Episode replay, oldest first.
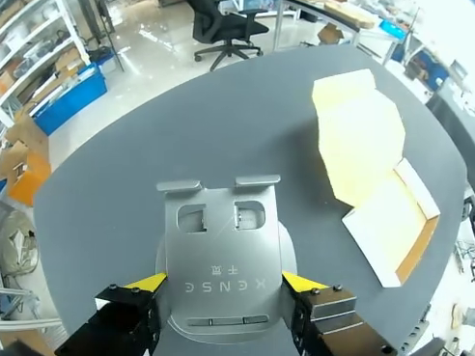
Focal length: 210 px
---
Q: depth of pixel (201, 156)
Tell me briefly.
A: Pixel (201, 156) sits about 331 mm away.
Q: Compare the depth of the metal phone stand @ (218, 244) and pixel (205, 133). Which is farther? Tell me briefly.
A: That's pixel (205, 133).
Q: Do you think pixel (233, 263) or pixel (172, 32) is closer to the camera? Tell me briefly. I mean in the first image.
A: That's pixel (233, 263).
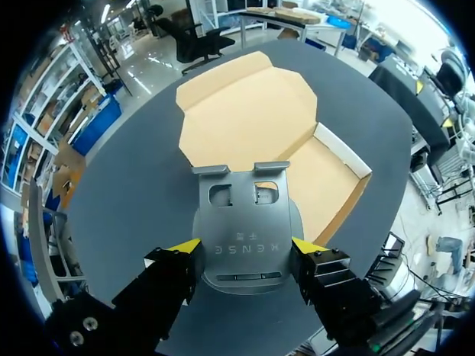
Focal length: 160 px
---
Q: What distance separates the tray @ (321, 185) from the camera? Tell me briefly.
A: 267 mm or so.
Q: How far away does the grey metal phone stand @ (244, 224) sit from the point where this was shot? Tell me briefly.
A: 105 mm from the camera.
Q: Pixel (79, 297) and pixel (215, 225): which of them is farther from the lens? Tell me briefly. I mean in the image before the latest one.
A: Pixel (79, 297) is farther.
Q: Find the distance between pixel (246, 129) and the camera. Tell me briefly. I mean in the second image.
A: Its depth is about 235 mm.
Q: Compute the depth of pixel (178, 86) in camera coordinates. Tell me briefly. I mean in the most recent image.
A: Somewhere near 419 mm.
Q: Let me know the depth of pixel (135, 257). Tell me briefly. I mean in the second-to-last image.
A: 253 mm from the camera.
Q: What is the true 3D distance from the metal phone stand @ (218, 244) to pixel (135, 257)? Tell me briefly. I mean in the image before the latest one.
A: It's about 217 mm.
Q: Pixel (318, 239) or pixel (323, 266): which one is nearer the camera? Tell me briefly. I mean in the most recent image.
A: Pixel (323, 266) is the nearer one.
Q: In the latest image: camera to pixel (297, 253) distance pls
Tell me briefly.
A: 86 mm.
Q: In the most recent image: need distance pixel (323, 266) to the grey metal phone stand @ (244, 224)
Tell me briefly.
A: About 58 mm.
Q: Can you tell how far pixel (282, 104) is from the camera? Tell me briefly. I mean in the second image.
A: Estimated at 250 mm.
